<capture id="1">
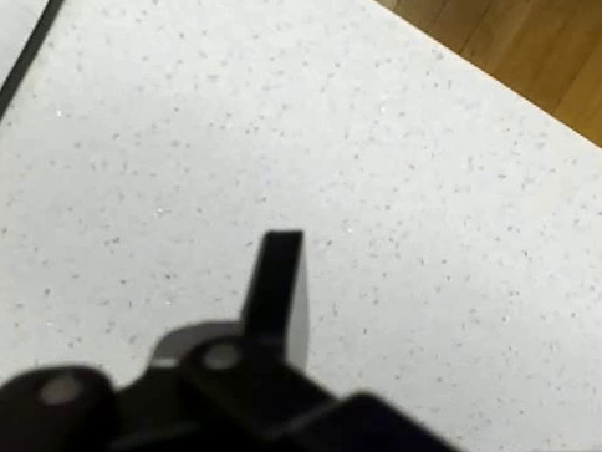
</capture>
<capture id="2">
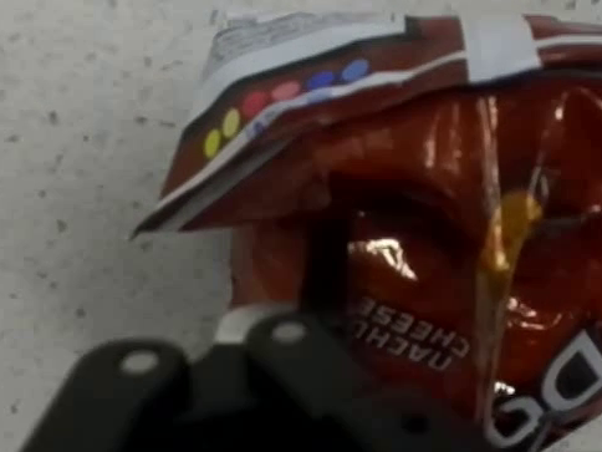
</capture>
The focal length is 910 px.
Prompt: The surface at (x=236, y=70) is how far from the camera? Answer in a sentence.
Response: The range from the camera to the surface at (x=236, y=70) is 174 mm.

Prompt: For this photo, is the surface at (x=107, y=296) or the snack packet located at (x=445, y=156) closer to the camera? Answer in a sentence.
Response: In this photo, of the surface at (x=107, y=296) and the snack packet located at (x=445, y=156), the one closer to the camera is the snack packet located at (x=445, y=156).

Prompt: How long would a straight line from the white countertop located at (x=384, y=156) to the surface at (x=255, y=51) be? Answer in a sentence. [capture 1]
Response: The straight-line distance between the white countertop located at (x=384, y=156) and the surface at (x=255, y=51) is 85 mm.

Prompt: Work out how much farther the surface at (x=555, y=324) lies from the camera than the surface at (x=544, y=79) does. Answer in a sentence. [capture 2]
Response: Relative to the surface at (x=544, y=79), the surface at (x=555, y=324) is further back by 28 mm.

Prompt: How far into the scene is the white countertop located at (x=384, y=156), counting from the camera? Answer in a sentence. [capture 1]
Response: The range from the camera to the white countertop located at (x=384, y=156) is 469 mm.

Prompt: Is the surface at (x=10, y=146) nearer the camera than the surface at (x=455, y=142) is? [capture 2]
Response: No.

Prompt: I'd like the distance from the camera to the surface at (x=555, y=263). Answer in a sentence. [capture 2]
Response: The z-distance from the camera to the surface at (x=555, y=263) is 172 mm.

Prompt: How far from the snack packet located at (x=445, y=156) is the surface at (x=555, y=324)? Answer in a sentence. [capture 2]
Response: A string stretched from the surface at (x=555, y=324) to the snack packet located at (x=445, y=156) would measure 47 mm.

